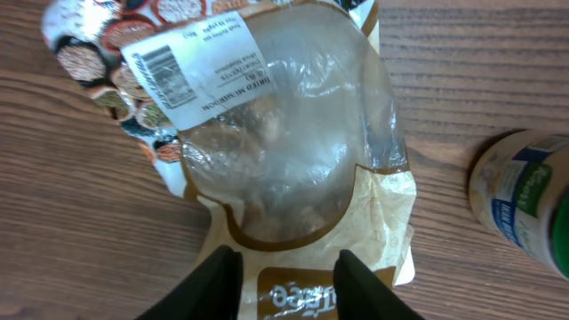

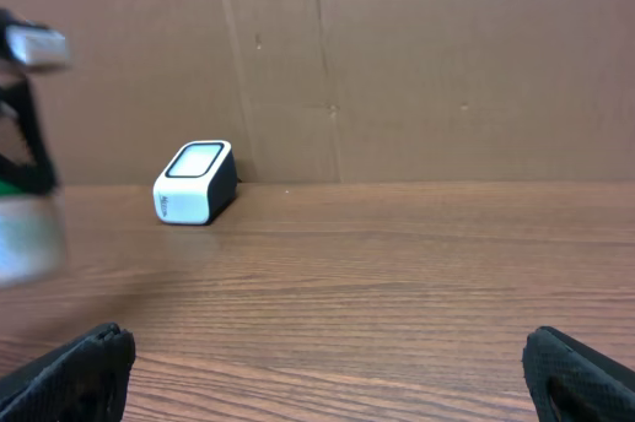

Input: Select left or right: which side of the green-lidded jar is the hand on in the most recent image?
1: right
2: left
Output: 1
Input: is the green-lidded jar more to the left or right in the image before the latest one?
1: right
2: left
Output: 1
